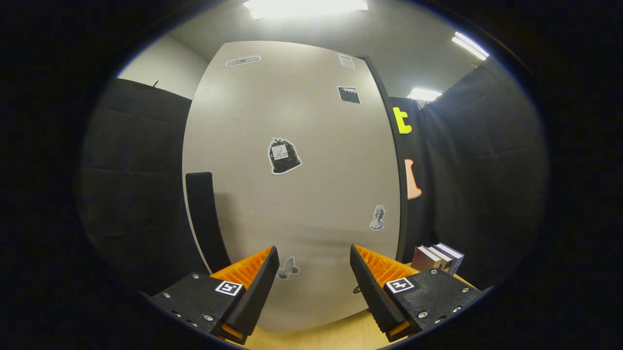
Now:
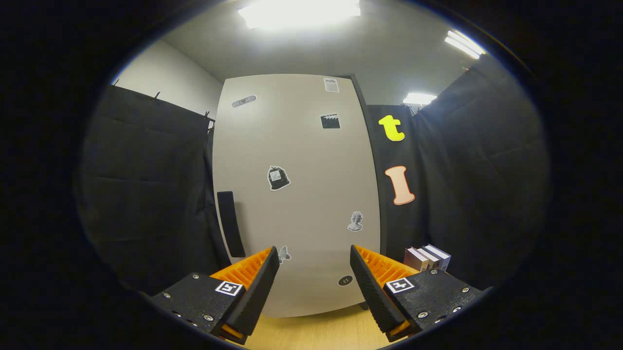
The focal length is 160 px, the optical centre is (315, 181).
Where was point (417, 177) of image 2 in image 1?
[424, 172]
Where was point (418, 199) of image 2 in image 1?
[425, 195]
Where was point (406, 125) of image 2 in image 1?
[413, 118]
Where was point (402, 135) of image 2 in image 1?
[409, 128]
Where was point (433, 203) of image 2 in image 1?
[440, 200]
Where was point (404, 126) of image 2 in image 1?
[411, 119]
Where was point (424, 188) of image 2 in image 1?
[431, 184]
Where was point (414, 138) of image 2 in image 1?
[421, 132]
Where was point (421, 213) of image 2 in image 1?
[427, 209]
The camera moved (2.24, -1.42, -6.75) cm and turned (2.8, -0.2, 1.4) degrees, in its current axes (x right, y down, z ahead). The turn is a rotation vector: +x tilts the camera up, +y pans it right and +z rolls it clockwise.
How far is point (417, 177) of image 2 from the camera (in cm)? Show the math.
Match in image 1: (424, 172)
Lens distortion: too large to triangulate
Estimated depth ≈ 107.2 cm
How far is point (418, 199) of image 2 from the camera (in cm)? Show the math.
Match in image 1: (425, 195)
Lens distortion: too large to triangulate
Estimated depth ≈ 101.7 cm
